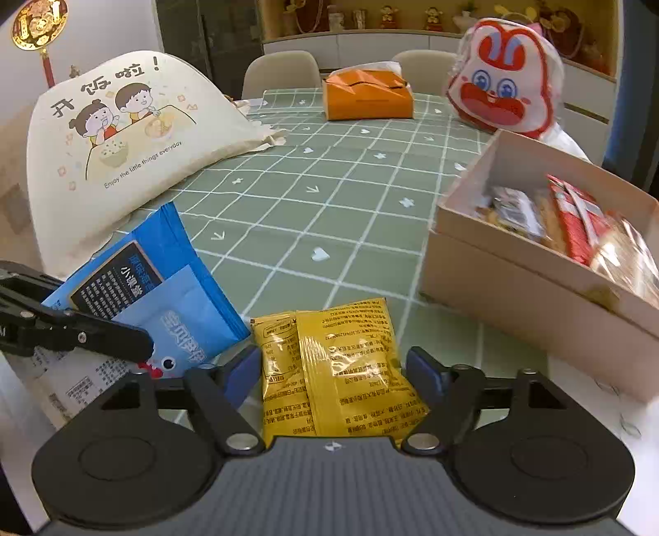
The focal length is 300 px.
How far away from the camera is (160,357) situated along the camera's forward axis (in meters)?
0.141

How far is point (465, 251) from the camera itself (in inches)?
6.09

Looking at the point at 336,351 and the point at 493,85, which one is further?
the point at 493,85

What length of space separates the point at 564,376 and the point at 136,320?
0.245m

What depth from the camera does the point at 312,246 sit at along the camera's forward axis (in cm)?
24.6

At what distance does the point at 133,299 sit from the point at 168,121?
0.319 metres

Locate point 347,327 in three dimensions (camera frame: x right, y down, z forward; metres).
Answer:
(0.007, 0.022, 0.135)

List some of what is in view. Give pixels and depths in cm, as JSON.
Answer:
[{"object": "yellow snack packet", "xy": [334, 367], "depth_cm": 11.7}, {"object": "orange tissue box", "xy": [367, 99], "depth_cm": 45.8}, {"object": "red-and-white rabbit bag", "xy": [503, 78], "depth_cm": 35.7}, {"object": "beige open box", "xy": [515, 289], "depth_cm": 14.4}]

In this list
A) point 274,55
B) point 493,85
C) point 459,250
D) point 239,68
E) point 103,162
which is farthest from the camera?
point 239,68

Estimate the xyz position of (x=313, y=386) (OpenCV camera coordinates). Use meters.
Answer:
(-0.007, 0.041, 0.113)

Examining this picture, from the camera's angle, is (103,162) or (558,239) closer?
(558,239)

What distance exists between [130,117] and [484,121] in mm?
540

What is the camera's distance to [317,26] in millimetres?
1217

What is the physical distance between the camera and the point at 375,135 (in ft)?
1.386

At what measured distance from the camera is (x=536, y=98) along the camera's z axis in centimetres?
33.7

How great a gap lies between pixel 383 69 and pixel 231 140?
0.989 ft

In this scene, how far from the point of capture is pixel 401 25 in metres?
1.094

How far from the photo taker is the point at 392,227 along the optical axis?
256 millimetres
